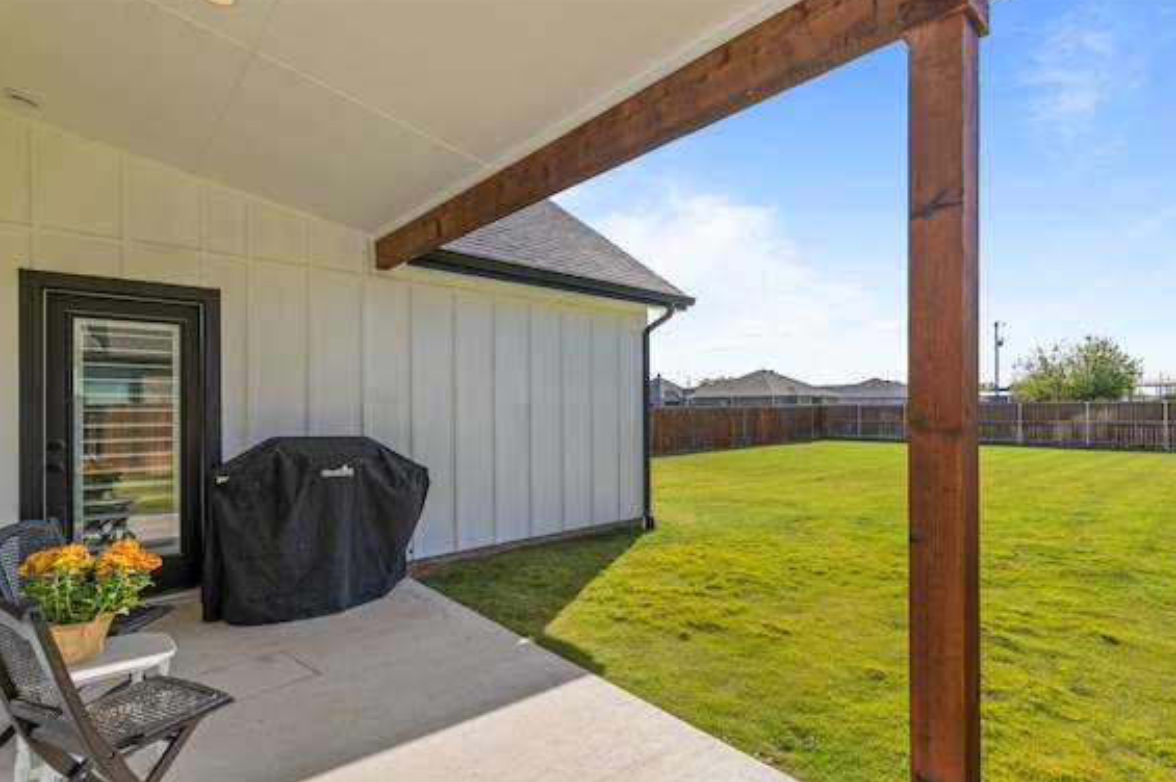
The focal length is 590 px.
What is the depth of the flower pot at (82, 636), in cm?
202.9
